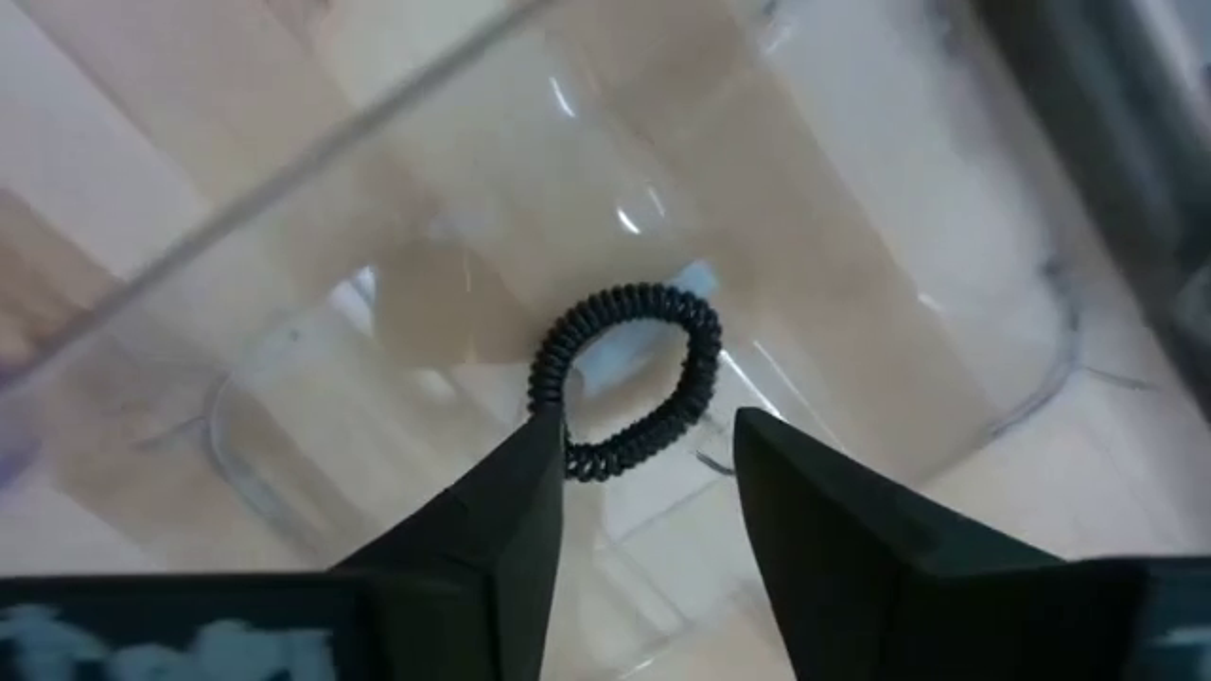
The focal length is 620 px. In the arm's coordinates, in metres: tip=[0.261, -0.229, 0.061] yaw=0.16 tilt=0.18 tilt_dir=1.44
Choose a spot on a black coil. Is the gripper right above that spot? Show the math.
Black coil: at (625, 379)
Spot straight below the gripper: (626, 354)
Gap right in the picture ≈ 0.000 m
Gap up in the picture ≈ -0.007 m
Picture right, in the arm's axes = (cos(yaw), sin(yaw)) = (cos(0.16), sin(0.16)) = (0.987, 0.159)
Picture up, in the arm's axes = (-sin(yaw), cos(yaw)) = (-0.159, 0.987)
Move = gap right × picture right + gap up × picture up = 0.000 × (0.987, 0.159) + (-0.007) × (-0.159, 0.987) = (0.001, -0.007) m
Goal = tip + move = (0.261, -0.229) + (0.001, -0.007) = (0.262, -0.236) m
Length of the move = √(0.001² + (-0.007)²) = 0.007 m
Lined up (within 0.02 m)? 0.007 < 0.02, so yes
